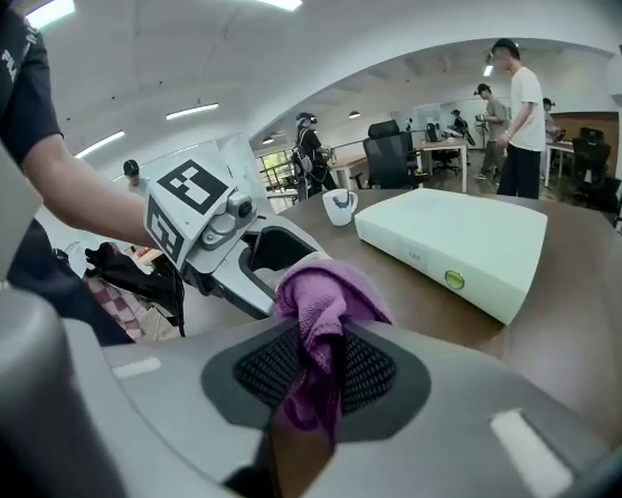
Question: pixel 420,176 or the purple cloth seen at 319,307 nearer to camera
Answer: The purple cloth seen at 319,307

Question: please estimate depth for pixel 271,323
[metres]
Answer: 0.091 metres

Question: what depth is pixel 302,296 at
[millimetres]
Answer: 102 millimetres

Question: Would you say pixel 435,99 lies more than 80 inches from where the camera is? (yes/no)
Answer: Yes

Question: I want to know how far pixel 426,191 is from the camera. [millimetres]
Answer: 369 millimetres

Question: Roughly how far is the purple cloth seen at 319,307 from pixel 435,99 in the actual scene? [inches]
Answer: 217.7 inches

